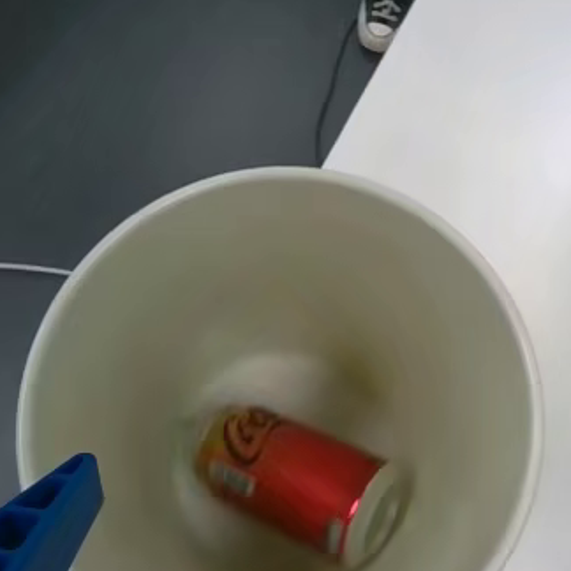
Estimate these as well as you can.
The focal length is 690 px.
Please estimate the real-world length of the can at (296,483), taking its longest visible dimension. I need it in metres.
The longest side of the can at (296,483) is approximately 0.121 metres.
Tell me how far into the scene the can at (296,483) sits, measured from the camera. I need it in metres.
The distance from the camera to the can at (296,483) is 0.367 metres.
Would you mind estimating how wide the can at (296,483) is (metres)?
The can at (296,483) is approximately 0.057 metres in width.
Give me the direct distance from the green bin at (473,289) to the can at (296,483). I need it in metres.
A string stretched from the green bin at (473,289) to the can at (296,483) would measure 0.143 metres.
